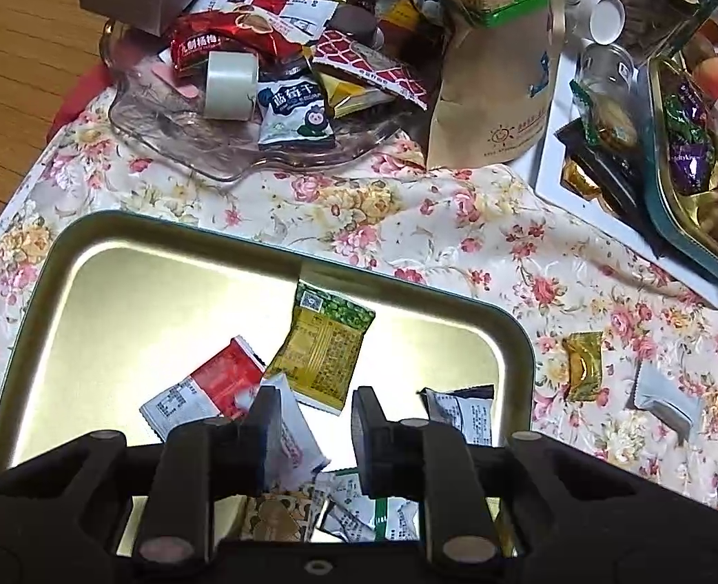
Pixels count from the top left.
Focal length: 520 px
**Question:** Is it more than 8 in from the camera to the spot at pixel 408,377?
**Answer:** Yes

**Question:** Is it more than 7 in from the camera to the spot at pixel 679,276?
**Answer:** Yes

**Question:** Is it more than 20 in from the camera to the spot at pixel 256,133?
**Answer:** No

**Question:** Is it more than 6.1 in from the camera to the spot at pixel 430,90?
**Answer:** Yes

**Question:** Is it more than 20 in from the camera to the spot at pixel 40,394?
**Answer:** No

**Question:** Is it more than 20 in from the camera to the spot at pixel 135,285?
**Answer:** No

